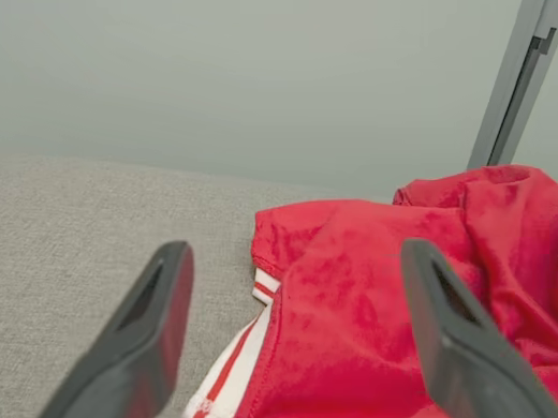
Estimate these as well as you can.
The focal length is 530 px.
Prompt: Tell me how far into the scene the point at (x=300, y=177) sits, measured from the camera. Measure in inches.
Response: 29.1

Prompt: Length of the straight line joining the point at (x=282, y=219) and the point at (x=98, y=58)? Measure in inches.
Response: 17.5

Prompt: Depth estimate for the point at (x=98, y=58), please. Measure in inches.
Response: 25.9

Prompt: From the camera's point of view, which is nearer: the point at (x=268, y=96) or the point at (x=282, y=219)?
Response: point at (x=282, y=219)

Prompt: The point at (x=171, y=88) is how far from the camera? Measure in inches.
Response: 26.7

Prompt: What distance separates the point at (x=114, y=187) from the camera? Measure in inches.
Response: 16.4

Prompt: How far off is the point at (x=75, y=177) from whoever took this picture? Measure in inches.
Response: 16.7

